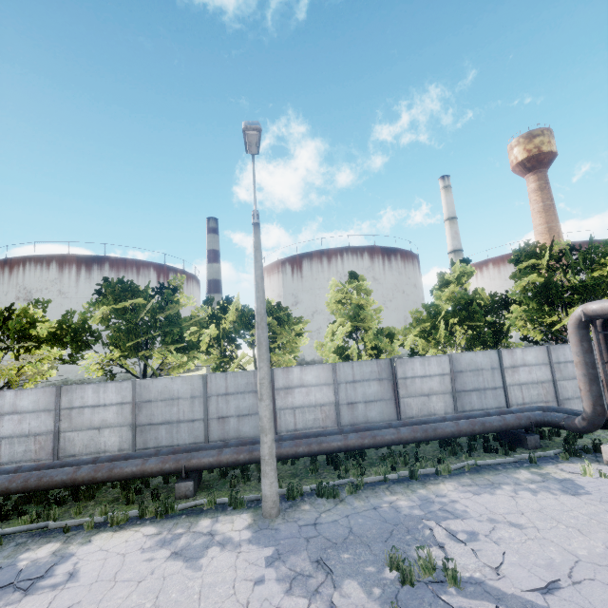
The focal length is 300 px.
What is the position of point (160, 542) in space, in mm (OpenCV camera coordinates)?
(-3586, 5953, 7574)

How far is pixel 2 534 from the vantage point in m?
8.44

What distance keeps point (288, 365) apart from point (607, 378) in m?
13.4

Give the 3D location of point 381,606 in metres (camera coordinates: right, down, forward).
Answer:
(1.34, 5.24, 5.27)

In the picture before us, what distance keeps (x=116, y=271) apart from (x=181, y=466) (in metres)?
79.8

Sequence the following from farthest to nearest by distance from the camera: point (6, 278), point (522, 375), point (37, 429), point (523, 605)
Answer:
1. point (6, 278)
2. point (522, 375)
3. point (37, 429)
4. point (523, 605)

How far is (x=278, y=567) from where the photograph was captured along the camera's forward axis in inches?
252

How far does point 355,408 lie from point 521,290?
1266 centimetres

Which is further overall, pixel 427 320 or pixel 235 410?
pixel 427 320

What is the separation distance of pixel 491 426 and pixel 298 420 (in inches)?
304

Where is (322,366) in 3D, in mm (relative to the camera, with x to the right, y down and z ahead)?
(863, 2898, 14156)

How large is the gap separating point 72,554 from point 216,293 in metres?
67.6

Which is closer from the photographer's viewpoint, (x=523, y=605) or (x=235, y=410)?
(x=523, y=605)

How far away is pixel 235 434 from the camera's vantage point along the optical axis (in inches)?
517

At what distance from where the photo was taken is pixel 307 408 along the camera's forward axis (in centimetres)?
1377

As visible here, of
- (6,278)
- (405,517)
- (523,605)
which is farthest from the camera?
(6,278)

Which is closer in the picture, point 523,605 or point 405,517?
point 523,605

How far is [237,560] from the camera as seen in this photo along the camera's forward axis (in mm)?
6703

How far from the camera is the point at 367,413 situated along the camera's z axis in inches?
556

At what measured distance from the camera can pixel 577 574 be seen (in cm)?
565

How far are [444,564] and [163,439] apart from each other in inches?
433

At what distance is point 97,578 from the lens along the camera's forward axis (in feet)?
21.3

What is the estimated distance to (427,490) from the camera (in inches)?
362
